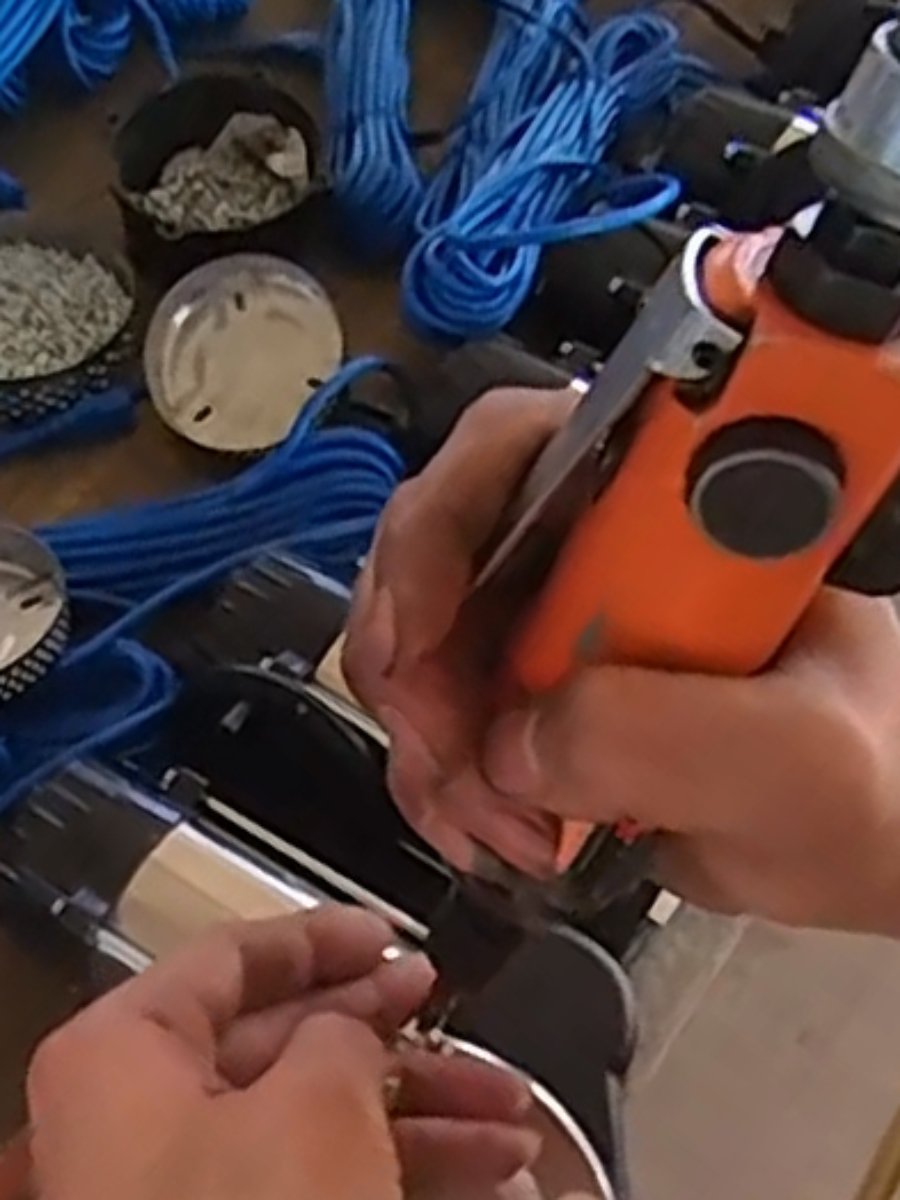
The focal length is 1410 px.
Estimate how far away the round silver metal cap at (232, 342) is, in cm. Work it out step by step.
Edge pixels: (243, 253), (243, 455)
Physical span ≈ 11.1 cm
Span in the image = 455 − 253 = 202 px
Depth = focal length × physical span / span in the image = 1410 × 11.1 / 202 = 77.5 cm
